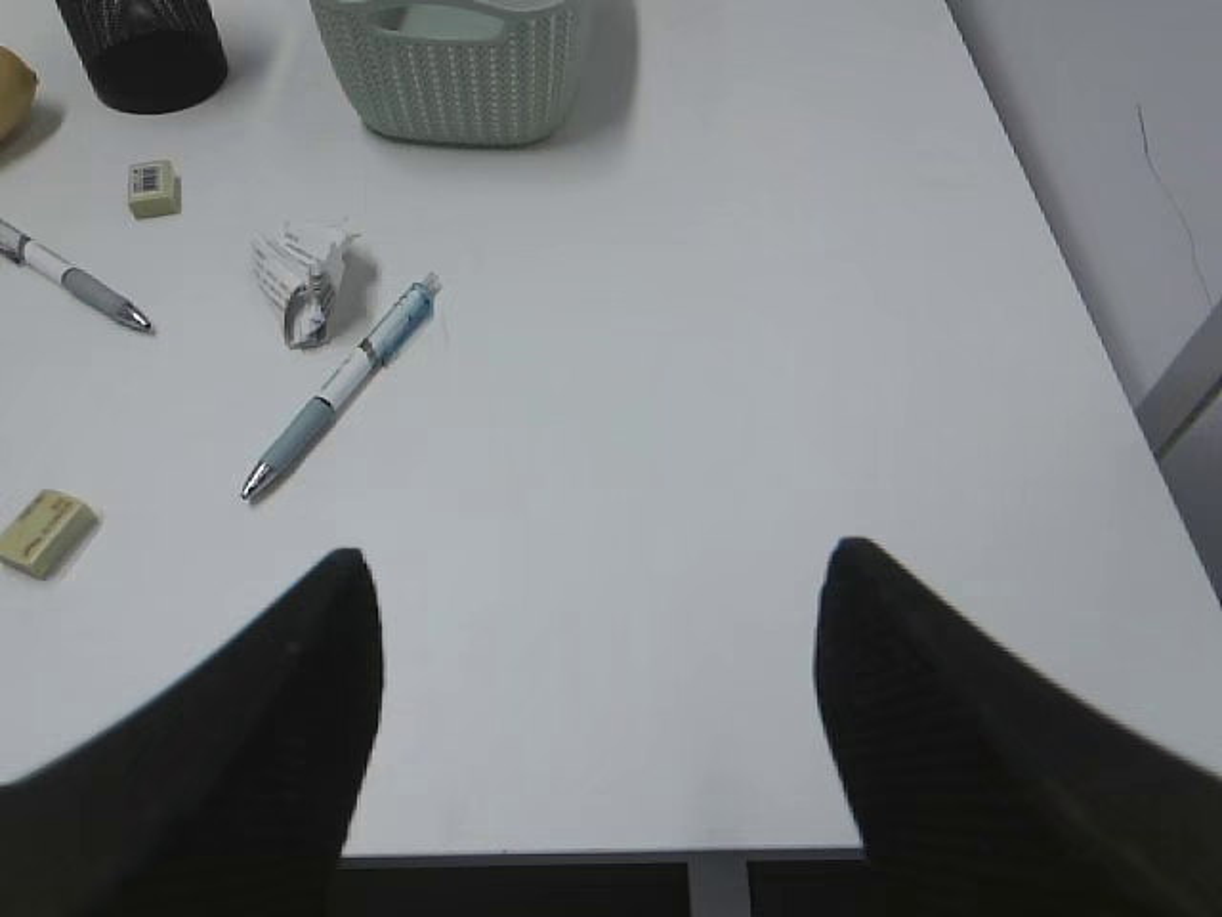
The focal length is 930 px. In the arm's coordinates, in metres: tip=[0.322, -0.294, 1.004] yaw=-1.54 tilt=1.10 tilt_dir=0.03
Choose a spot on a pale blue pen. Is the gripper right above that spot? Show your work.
Pale blue pen: at (409, 314)
Where the gripper would land: below the image
Offset right in the image ≈ -0.088 m
Offset up in the image ≈ 0.267 m
Image right, in the arm's axes = (cos(yaw), sin(yaw)) = (cos(-1.54), sin(-1.54)) = (0.031, -1.000)
Image up, in the arm's axes = (-sin(yaw), cos(yaw)) = (1.000, 0.031)
Move = offset right × image right + offset up × image up = -0.088 × (0.031, -1.000) + 0.267 × (1.000, 0.031) = (0.264, 0.096) m
Target = tip + move = (0.322, -0.294) + (0.264, 0.096) = (0.586, -0.198) m
Distance to move = √(0.264² + 0.096²) = 0.281 m
Lined up (within 0.02 m)? 0.281 ≥ 0.02, so no
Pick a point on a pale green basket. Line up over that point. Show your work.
Pale green basket: at (443, 71)
Where the gripper would land: below the image
Offset right in the image ≈ -0.078 m
Offset up in the image ≈ 0.396 m
Image right, in the arm's axes = (cos(yaw), sin(yaw)) = (cos(-1.54), sin(-1.54)) = (0.031, -1.000)
Image up, in the arm's axes = (-sin(yaw), cos(yaw)) = (1.000, 0.031)
Move = offset right × image right + offset up × image up = -0.078 × (0.031, -1.000) + 0.396 × (1.000, 0.031) = (0.394, 0.090) m
Target = tip + move = (0.322, -0.294) + (0.394, 0.090) = (0.716, -0.204) m
Distance to move = √(0.394² + 0.090²) = 0.404 m
Lined up before the move (within 0.02 m)? 0.404 ≥ 0.02, so no
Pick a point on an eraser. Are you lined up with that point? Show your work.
Eraser: at (58, 520)
Where the gripper would land: below the image
Offset right in the image ≈ -0.210 m
Offset up in the image ≈ 0.149 m
Image right, in the arm's axes = (cos(yaw), sin(yaw)) = (cos(-1.54), sin(-1.54)) = (0.031, -1.000)
Image up, in the arm's axes = (-sin(yaw), cos(yaw)) = (1.000, 0.031)
Move = offset right × image right + offset up × image up = -0.210 × (0.031, -1.000) + 0.149 × (1.000, 0.031) = (0.142, 0.215) m
Target = tip + move = (0.322, -0.294) + (0.142, 0.215) = (0.464, -0.079) m
Distance to move = √(0.142² + 0.215²) = 0.258 m
Lined up (within 0.02 m)? 0.258 ≥ 0.02, so no
